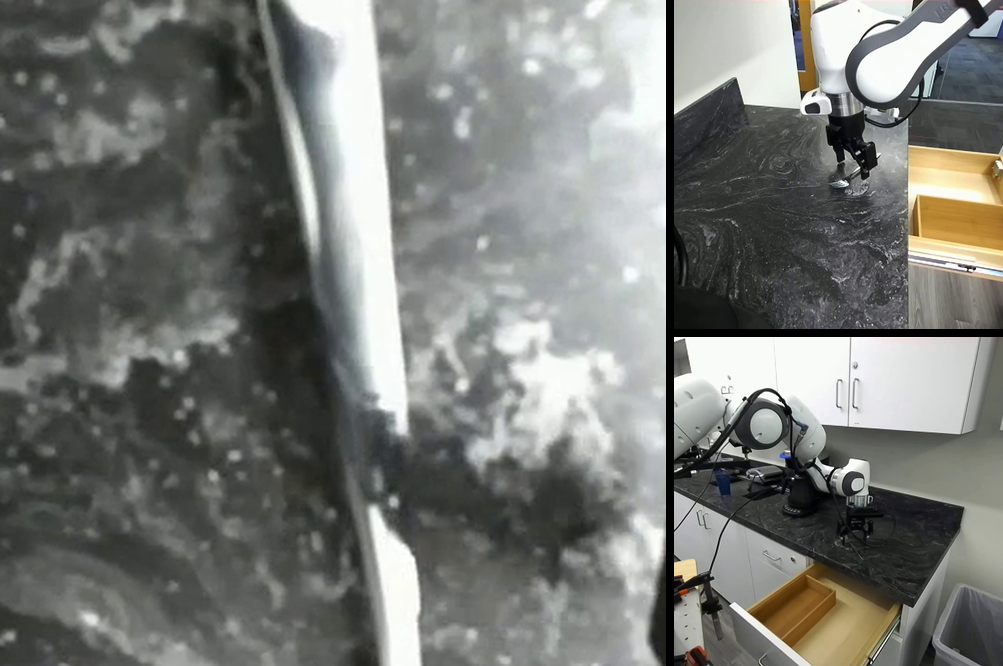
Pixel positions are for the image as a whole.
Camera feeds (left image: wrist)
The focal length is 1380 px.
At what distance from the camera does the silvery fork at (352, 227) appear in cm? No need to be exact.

15

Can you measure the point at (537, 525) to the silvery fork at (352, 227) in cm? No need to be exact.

5

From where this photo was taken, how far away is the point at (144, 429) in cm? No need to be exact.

16

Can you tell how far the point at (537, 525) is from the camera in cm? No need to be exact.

18

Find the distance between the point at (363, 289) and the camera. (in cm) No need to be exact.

16

